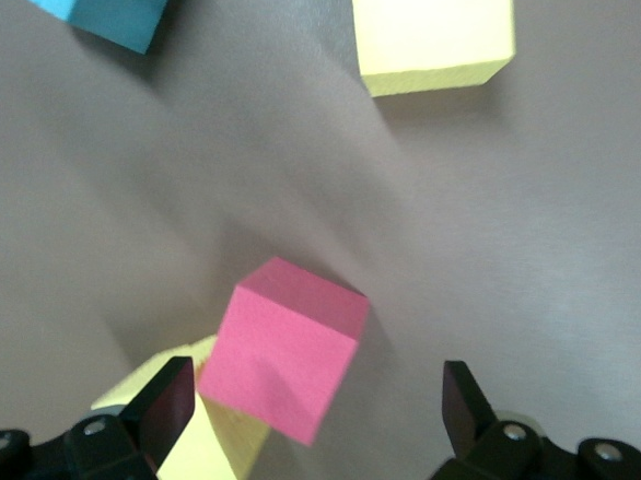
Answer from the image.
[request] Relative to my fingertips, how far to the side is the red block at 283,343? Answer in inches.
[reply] Left: 0.7 in.
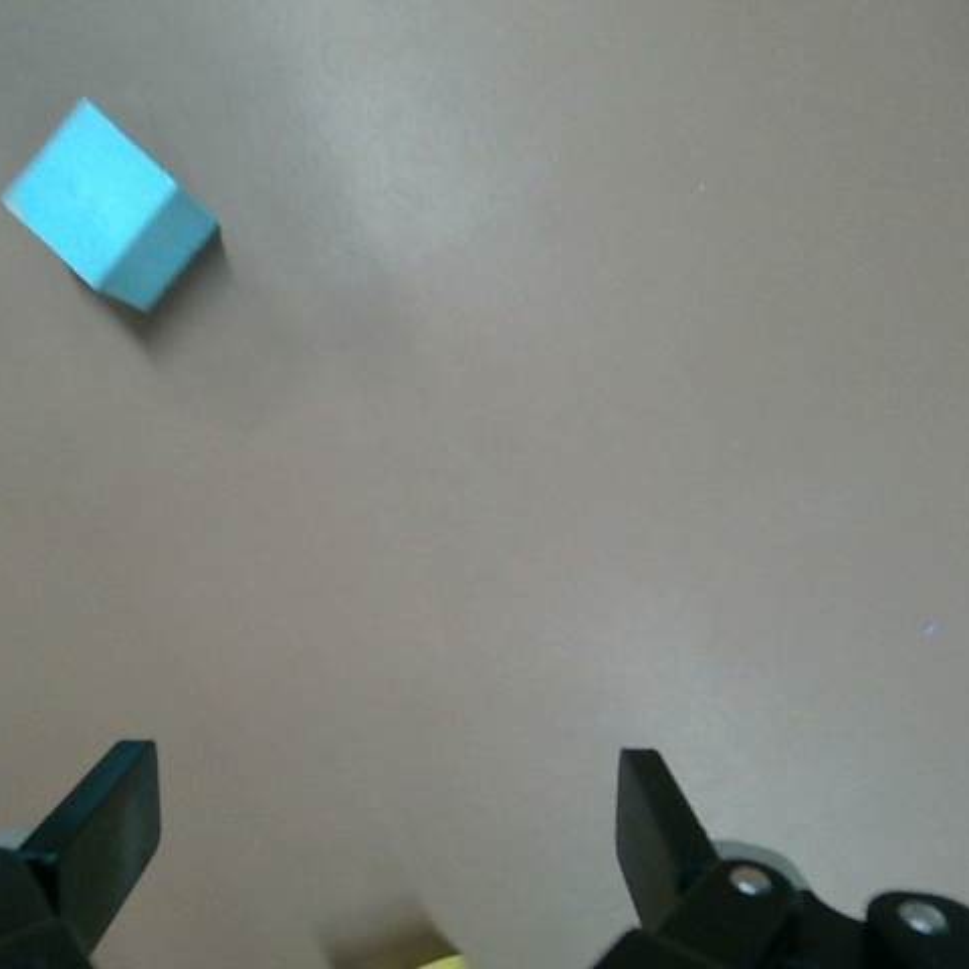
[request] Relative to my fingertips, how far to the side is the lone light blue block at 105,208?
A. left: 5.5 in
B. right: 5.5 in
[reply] A
